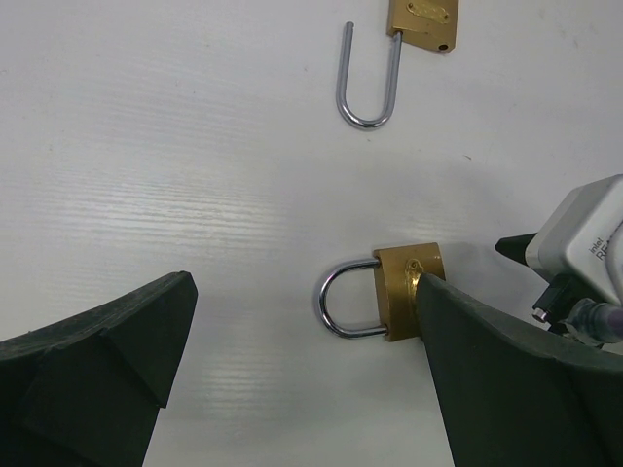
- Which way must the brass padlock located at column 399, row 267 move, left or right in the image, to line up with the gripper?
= left
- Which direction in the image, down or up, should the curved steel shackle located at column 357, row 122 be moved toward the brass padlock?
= down
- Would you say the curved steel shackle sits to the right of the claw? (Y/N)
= Y
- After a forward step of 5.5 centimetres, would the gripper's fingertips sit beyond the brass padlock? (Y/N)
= N
